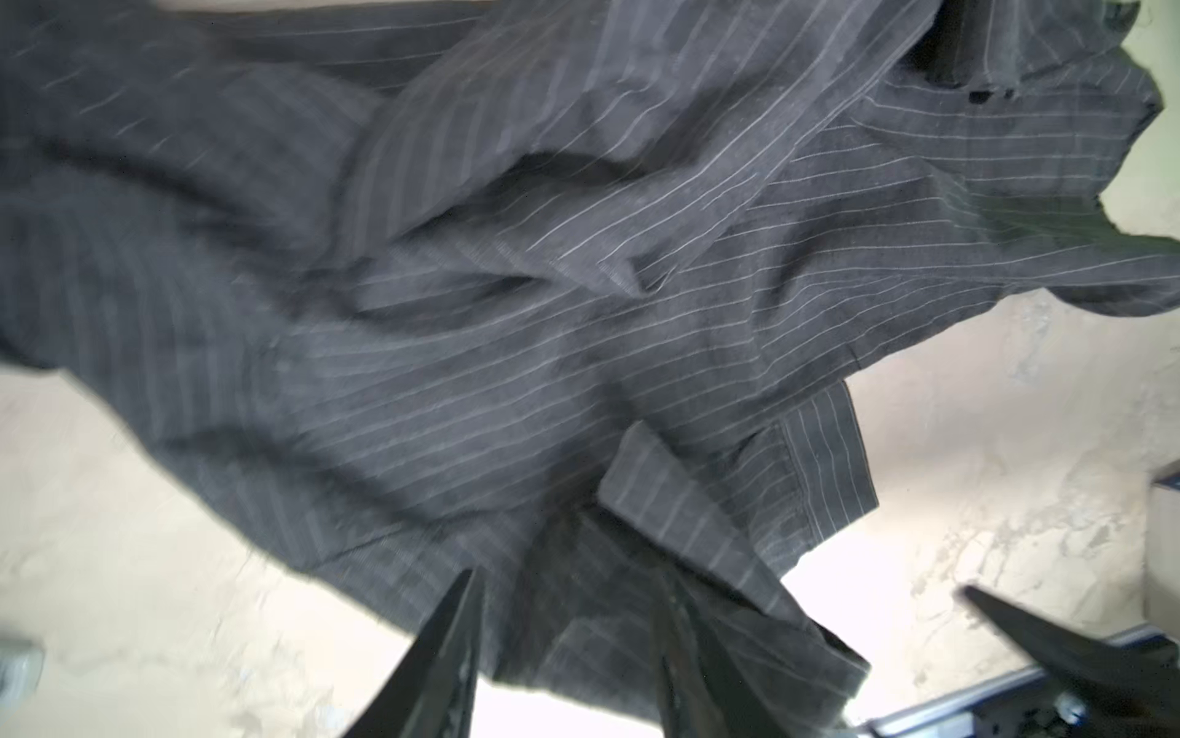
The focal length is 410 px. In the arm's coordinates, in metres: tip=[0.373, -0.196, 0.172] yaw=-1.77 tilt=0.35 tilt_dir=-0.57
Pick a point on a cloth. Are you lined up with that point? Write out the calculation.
Cloth: at (473, 324)
Spot straight below the gripper: (526, 409)
Offset right in the picture ≈ -0.028 m
Offset up in the picture ≈ 0.049 m
Picture right, in the arm's axes = (cos(yaw), sin(yaw)) = (cos(-1.77), sin(-1.77)) = (-0.198, -0.980)
Picture up, in the arm's axes = (-sin(yaw), cos(yaw)) = (0.980, -0.198)
Move = offset right × picture right + offset up × picture up = -0.028 × (-0.198, -0.980) + 0.049 × (0.980, -0.198) = (0.054, 0.018) m
New position = tip + move = (0.373, -0.196) + (0.054, 0.018) = (0.427, -0.178) m
Length of the move = √(0.054² + 0.018²) = 0.057 m
Lined up (within 0.02 m)? 0.057 ≥ 0.02, so no
